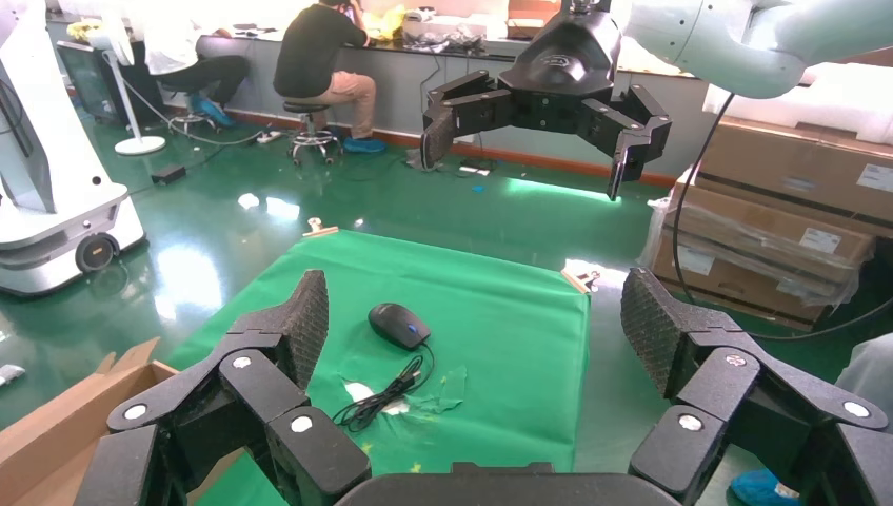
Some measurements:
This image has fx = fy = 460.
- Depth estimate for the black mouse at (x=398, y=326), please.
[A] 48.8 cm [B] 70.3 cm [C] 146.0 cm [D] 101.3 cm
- [B]
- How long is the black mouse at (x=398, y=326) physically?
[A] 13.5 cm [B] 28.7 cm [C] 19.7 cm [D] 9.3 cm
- [D]
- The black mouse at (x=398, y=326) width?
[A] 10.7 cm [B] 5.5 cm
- [B]
